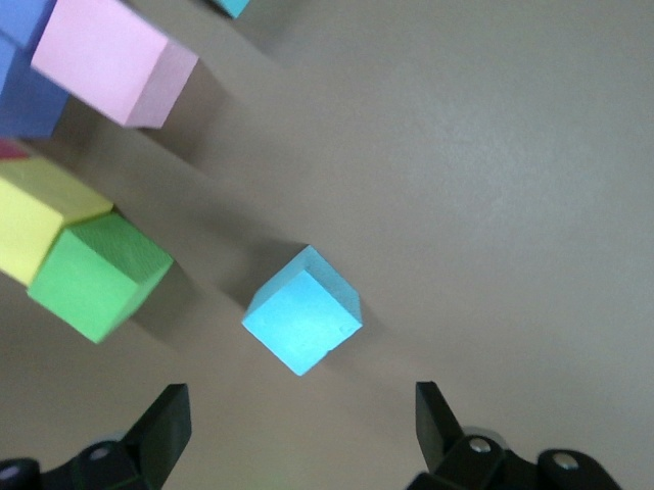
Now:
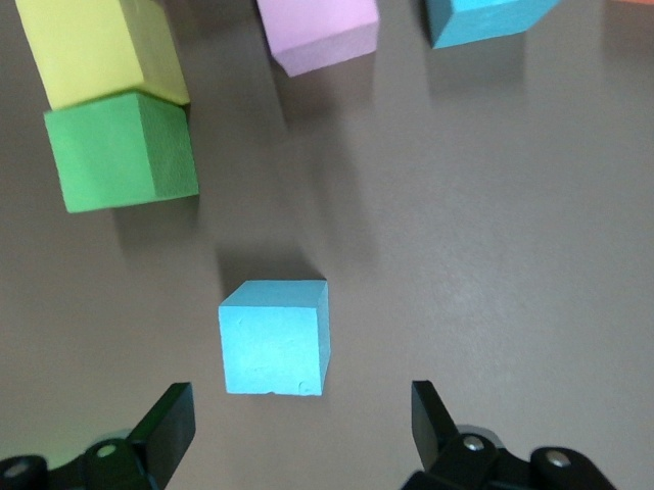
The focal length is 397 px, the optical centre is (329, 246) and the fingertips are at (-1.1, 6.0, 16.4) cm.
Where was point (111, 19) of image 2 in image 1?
[10, 194]
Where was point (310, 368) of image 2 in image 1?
[337, 313]
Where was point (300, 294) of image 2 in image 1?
[293, 269]
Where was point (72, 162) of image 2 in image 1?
[69, 308]
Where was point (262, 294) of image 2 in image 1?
[267, 291]
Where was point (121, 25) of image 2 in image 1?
[18, 192]
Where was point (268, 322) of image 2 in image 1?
[282, 306]
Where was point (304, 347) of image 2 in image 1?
[321, 302]
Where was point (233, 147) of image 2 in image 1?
[168, 209]
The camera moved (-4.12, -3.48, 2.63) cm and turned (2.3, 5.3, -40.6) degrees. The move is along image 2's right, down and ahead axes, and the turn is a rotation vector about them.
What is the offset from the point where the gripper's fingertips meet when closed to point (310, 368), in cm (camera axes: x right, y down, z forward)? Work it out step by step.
Match in image 1: (337, 313)
Lens distortion: small
With the camera's turn undone = (337, 313) rotated by (-2.3, -5.3, 40.6) degrees = (251, 305)
Parallax in y = 305 - 368 = -63 px
Pixels from centre = 305 - 246 = 59 px
Depth = (focal length * move down - pixels from centre * move ahead) / parallax = (397 * (-3.48) - 59 * 2.63) / (-63) = (-1381.56 - 155.17) / (-63) = -1536.73 / (-63) = 24.4 cm
Right of the camera = (x - centre x) * depth / focal length = (310 - 329) * 24.4 / 397 = -1.2 cm
Down from the camera = (y - centre y) * depth / focal length = (368 - 246) * 24.4 / 397 = 7.5 cm
From the fingertips = (right, down, depth) - fingertips = (-1.2, 7.5, 24.4) - (-1.1, 6.0, 16.4) = (-0.1, 1.5, 8.0) cm
Between the fingers? no
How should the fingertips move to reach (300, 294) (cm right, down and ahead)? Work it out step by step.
Match in image 1: (293, 269)
Lens distortion: small
With the camera's turn undone = (293, 269) rotated by (-2.3, -5.3, 40.6) degrees = (247, 242)
Parallax in x = 247 - 300 = -53 px
Pixels from centre = 247 - 329 = -82 px
Depth = (focal length * move right - pixels from centre * move ahead) / parallax = (397 * (-4.12) - (-82) * 2.63) / (-53) = (-1635.64 - (-215.66)) / (-53) = -1419.98 / (-53) = 26.8 cm
Right of the camera = (x - centre x) * depth / focal length = (300 - 329) * 26.8 / 397 = -2.0 cm
Down from the camera = (y - centre y) * depth / focal length = (294 - 246) * 26.8 / 397 = 3.2 cm
From the fingertips = (right, down, depth) - fingertips = (-2.0, 3.2, 26.8) - (-1.1, 6.0, 16.4) = (-0.9, -2.8, 10.4) cm
Between the fingers? no
